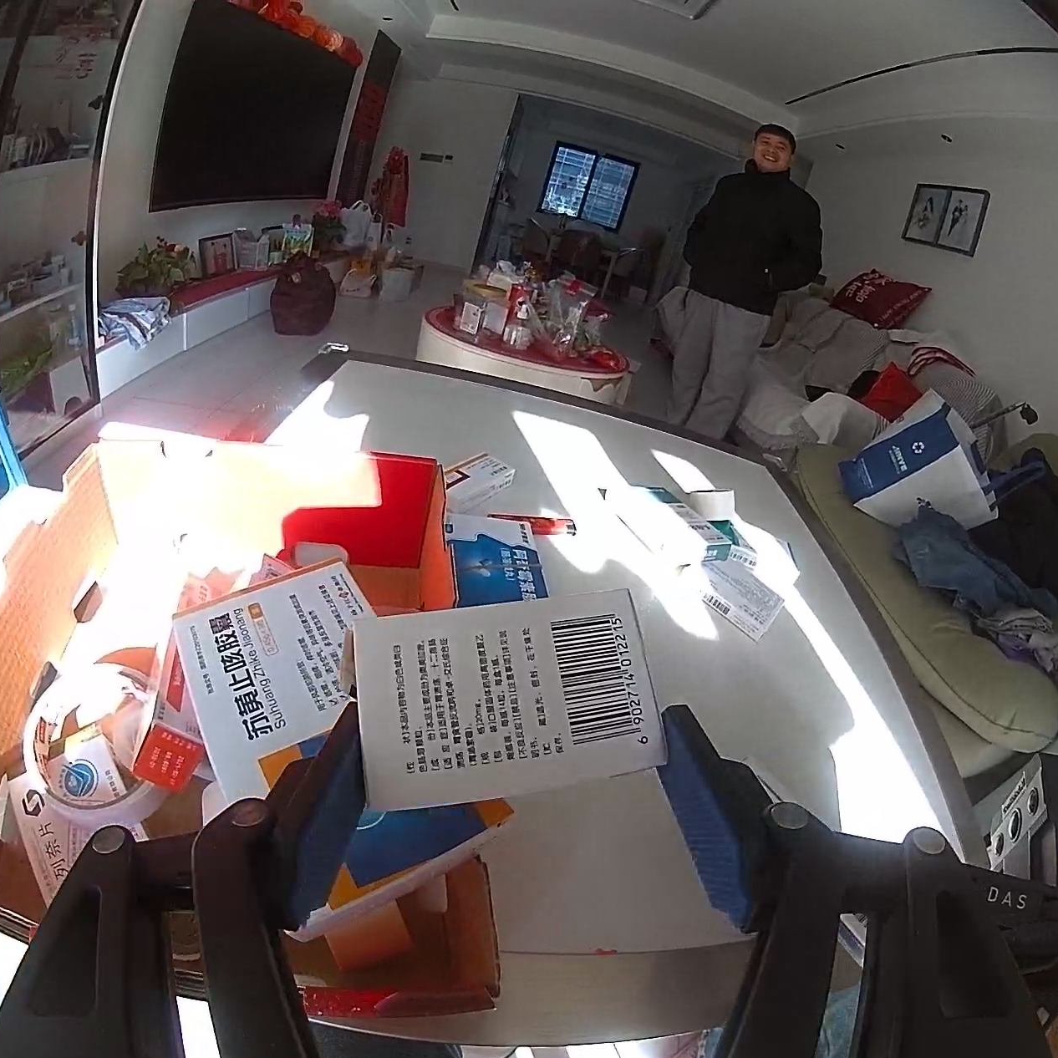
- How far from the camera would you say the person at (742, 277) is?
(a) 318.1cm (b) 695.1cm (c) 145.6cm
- c
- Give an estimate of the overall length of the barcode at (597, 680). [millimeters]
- 26mm
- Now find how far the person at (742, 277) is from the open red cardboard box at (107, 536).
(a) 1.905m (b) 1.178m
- a
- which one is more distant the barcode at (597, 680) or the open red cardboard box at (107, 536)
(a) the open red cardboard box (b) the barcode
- a
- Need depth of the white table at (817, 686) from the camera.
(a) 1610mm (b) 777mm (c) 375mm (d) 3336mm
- c
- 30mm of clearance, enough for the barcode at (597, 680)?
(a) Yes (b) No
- a
